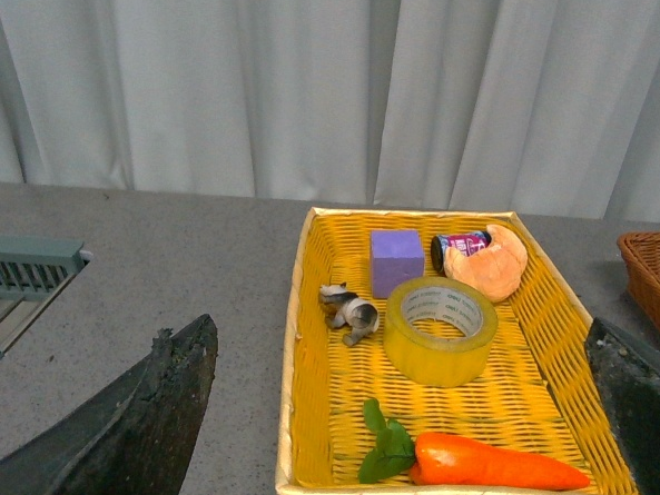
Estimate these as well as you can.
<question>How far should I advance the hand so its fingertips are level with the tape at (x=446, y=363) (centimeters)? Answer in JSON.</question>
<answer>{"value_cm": 21.9}</answer>
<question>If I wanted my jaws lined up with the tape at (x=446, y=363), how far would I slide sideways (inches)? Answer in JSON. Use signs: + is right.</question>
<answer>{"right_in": 2.9}</answer>
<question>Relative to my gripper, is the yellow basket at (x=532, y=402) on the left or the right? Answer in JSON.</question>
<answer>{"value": "right"}</answer>
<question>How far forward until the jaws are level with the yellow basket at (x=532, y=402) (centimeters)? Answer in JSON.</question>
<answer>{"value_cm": 20.7}</answer>
